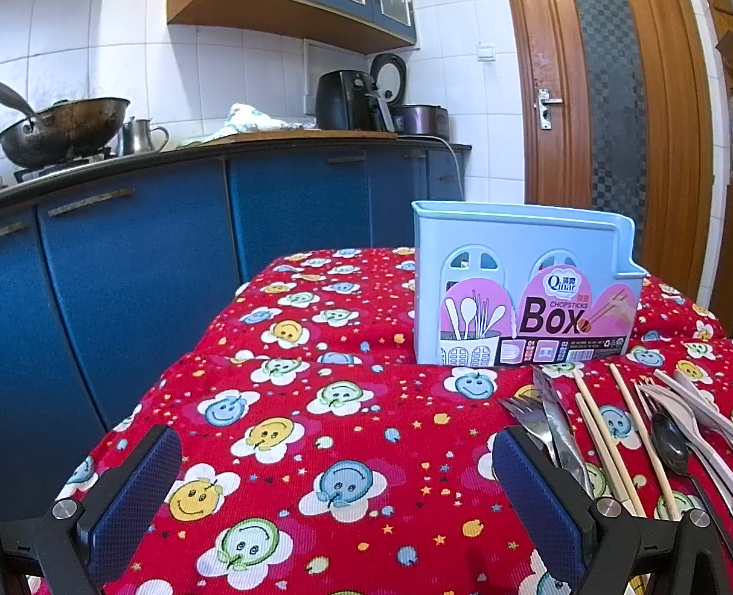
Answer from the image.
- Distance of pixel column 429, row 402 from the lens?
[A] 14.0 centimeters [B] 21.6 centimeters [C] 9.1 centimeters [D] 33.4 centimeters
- [B] 21.6 centimeters
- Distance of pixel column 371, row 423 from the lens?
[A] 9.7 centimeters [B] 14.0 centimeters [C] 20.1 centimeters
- [C] 20.1 centimeters
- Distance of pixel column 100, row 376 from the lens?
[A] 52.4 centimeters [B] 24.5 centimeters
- [A] 52.4 centimeters
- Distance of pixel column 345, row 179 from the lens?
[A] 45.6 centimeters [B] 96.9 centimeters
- [B] 96.9 centimeters
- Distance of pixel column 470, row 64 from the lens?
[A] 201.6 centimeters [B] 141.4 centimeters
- [B] 141.4 centimeters
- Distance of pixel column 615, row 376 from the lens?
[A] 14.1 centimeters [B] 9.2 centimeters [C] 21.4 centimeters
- [C] 21.4 centimeters
